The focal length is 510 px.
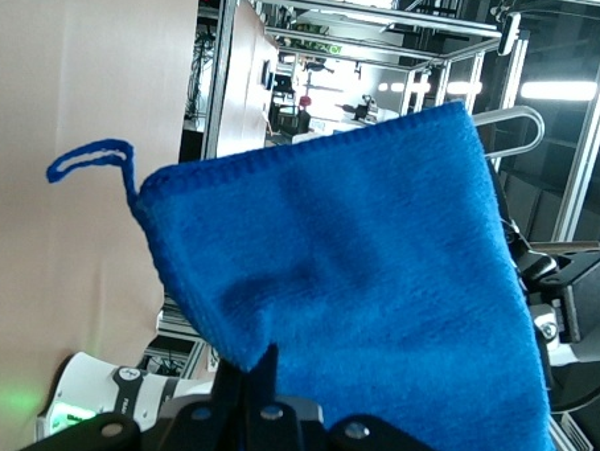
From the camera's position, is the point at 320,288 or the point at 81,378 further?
the point at 81,378

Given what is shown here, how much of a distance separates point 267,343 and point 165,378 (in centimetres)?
74.6

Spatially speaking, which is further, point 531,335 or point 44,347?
point 44,347

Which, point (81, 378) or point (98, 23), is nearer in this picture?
point (98, 23)

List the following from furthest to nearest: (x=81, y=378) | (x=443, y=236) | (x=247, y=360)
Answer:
(x=81, y=378) → (x=443, y=236) → (x=247, y=360)

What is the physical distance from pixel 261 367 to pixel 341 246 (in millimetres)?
48

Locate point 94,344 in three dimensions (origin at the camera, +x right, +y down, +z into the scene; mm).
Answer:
(-411, 238, 1019)

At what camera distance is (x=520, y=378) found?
0.590ft

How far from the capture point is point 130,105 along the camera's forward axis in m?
0.978

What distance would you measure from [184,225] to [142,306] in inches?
48.16

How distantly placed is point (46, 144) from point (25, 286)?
20.2 centimetres

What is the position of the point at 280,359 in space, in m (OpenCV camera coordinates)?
(-0.006, 0.040, 0.157)

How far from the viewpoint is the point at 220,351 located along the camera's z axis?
15.0cm

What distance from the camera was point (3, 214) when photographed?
0.624m

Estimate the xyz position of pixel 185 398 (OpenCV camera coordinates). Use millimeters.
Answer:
(-29, 43, 130)

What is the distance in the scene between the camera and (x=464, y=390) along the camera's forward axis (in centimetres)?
17.5

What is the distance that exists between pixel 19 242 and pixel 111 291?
1.321ft

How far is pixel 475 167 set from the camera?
0.621 ft

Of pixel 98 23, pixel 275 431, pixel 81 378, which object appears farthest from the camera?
pixel 81 378

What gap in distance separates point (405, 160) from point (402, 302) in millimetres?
50

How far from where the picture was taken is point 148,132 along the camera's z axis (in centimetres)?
111.5

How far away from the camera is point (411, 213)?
18.2 centimetres

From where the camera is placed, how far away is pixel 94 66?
794mm
